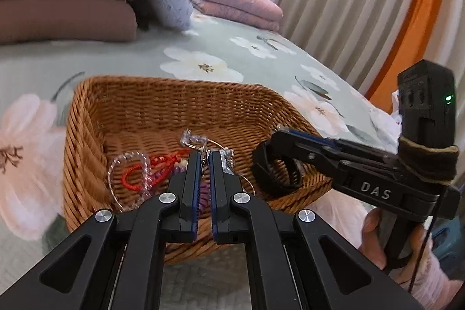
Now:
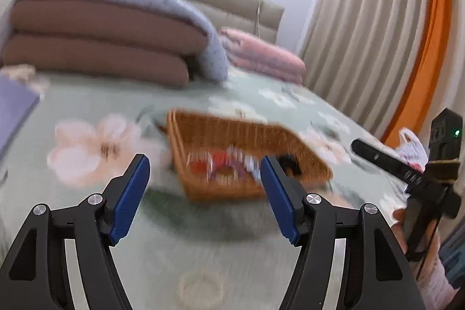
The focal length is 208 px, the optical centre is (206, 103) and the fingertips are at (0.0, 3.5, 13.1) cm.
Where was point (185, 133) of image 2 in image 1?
[112, 111]
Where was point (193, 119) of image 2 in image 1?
[124, 86]
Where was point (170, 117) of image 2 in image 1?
[79, 91]
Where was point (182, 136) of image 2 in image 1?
[95, 121]
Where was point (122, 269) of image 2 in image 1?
out of view
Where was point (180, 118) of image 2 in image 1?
[101, 86]
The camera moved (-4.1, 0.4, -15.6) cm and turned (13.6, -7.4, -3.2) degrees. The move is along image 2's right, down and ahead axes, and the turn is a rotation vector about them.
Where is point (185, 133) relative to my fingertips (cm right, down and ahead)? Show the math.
Match in image 1: (112, 111)
Lens distortion: too large to triangulate
Depth by eye ~ 38.2 cm
Right of the camera = (x - centre x) * depth / focal length = (185 - 206) * 38.2 / 208 = -3.9 cm
Down from the camera = (y - centre y) * depth / focal length = (133 - 103) * 38.2 / 208 = 5.5 cm
Offset = (right, down, depth) - fingertips = (-3.9, 5.5, 38.2) - (0.0, 3.5, 13.1) = (-3.9, 2.0, 25.1) cm
Would closing now pinch that exact spot? no
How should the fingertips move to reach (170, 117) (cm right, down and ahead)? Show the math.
Match in image 1: (79, 91)
Lens distortion: too large to triangulate
Depth by eye ~ 34.5 cm
Right of the camera ~ -6.1 cm
Down from the camera ~ 2.5 cm
Offset = (right, down, depth) - fingertips = (-6.1, 2.5, 34.5) - (0.0, 3.5, 13.1) = (-6.1, -1.0, 21.4) cm
Would closing now pinch that exact spot? no
